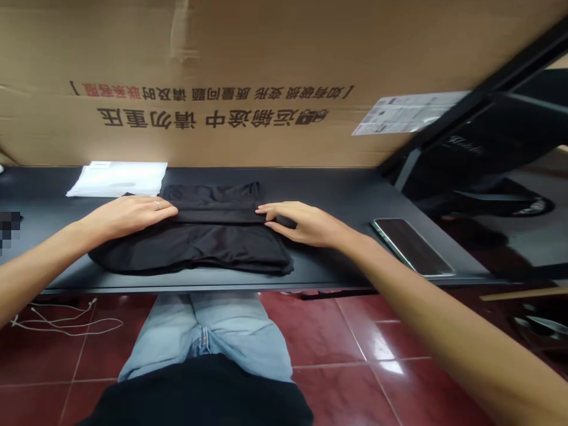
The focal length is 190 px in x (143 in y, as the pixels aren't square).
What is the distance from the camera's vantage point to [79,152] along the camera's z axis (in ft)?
1.039

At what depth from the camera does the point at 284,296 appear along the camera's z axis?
1106 mm

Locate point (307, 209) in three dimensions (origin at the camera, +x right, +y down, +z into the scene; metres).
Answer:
(0.035, -0.007, 0.360)

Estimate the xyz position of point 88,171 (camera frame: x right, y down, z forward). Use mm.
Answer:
(-442, -132, 311)

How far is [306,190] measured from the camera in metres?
0.674

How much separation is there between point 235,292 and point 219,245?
15.8 centimetres

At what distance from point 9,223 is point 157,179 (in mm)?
332

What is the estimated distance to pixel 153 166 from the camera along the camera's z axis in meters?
0.383

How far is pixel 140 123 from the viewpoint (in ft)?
0.961

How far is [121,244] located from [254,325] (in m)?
0.318

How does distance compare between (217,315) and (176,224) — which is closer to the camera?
(176,224)

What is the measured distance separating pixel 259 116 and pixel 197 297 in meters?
0.528

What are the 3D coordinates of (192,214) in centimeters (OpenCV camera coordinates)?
(-16.7, 0.6, 33.6)

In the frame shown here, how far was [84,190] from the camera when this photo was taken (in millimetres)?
280

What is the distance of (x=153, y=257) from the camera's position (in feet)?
0.824

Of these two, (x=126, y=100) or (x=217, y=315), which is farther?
(x=217, y=315)

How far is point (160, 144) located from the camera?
0.395 meters

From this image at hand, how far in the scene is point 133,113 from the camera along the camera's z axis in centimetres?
27.4

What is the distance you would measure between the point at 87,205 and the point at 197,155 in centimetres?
31.0

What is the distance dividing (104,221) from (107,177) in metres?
0.230
